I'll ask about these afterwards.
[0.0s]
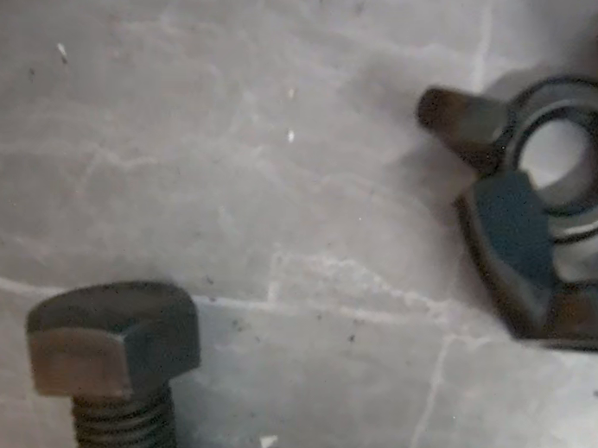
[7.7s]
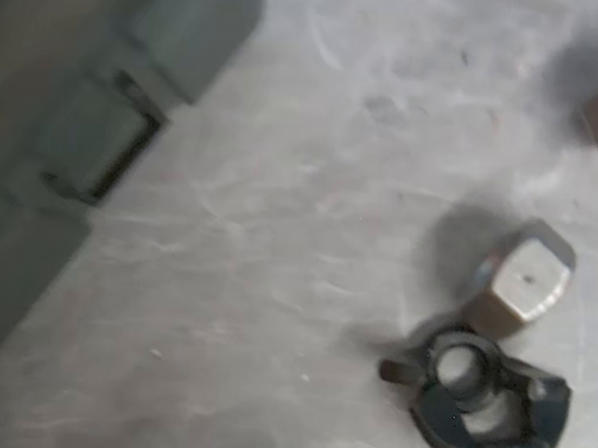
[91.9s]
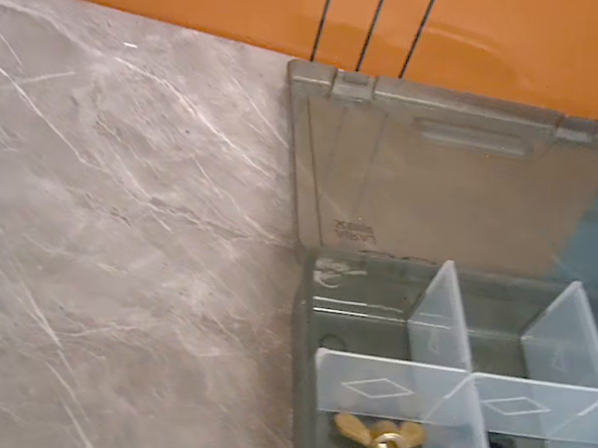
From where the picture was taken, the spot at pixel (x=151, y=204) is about 0.36 meters away.
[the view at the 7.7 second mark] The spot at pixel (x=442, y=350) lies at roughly 0.14 meters from the camera.
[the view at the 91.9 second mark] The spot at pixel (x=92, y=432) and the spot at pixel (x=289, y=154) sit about 0.23 meters from each other.
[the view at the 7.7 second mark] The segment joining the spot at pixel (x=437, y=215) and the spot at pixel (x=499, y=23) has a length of 0.05 meters.
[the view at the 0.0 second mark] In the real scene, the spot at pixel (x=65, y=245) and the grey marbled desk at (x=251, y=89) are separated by 0.04 meters, point to point.
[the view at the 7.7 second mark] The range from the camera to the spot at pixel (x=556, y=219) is 0.15 meters.
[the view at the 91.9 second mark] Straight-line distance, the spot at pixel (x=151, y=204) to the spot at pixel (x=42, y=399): 0.14 meters.
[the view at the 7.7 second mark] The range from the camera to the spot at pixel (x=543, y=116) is 0.15 meters.
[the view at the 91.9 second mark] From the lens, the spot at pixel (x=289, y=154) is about 0.42 meters away.
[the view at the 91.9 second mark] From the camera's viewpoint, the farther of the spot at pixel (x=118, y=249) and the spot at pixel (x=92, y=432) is the spot at pixel (x=118, y=249).
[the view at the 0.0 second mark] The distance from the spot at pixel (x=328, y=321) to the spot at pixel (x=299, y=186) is 0.02 meters.
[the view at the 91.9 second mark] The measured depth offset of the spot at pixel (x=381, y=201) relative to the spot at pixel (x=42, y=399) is 0.14 meters.
